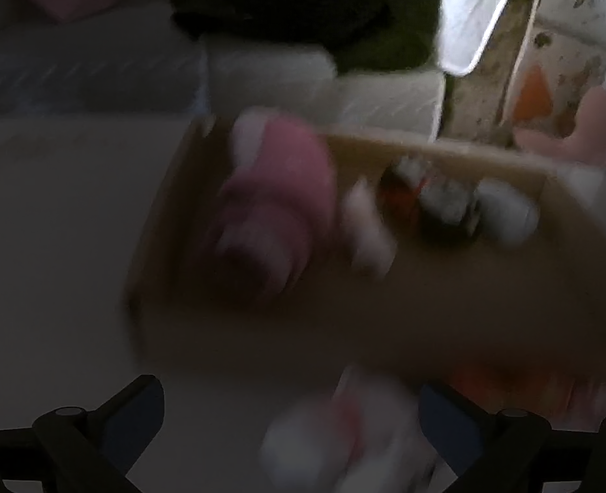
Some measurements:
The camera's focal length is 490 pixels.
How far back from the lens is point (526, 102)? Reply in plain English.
141.4 centimeters from the camera.
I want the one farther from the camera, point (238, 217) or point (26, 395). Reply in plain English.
Point (238, 217) is further.
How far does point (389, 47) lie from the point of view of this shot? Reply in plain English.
Point (389, 47) sits about 108.2 centimeters away.
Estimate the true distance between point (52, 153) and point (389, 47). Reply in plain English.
Looks like 88.8 centimeters.
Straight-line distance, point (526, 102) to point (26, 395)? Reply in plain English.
Around 157.8 centimeters.
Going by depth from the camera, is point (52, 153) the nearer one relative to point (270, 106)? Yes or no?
yes
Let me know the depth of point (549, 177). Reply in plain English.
41.0 centimeters or so.
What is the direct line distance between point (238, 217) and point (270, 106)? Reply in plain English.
Around 88.0 centimeters, point to point.
